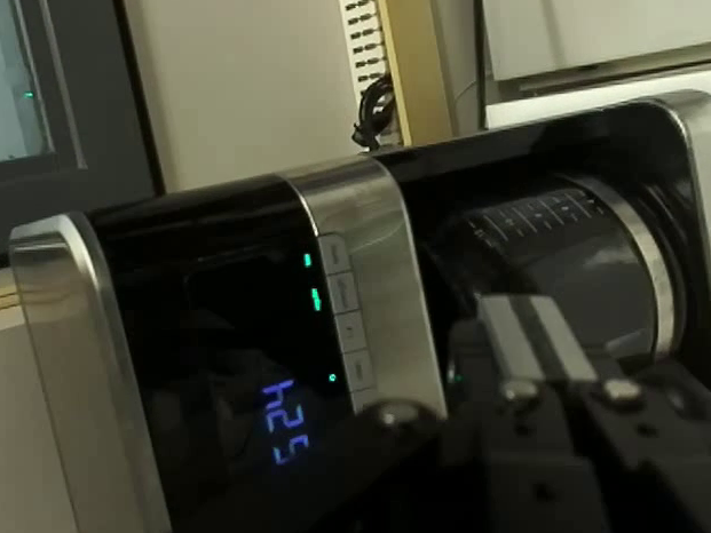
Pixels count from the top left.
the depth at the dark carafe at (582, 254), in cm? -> 41.9 cm
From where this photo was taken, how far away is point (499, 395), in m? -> 0.129 m
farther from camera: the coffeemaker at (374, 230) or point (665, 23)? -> point (665, 23)
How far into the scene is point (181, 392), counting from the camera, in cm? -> 31.6 cm
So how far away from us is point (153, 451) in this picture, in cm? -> 31.2 cm
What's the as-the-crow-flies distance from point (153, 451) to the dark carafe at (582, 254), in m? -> 0.229 m
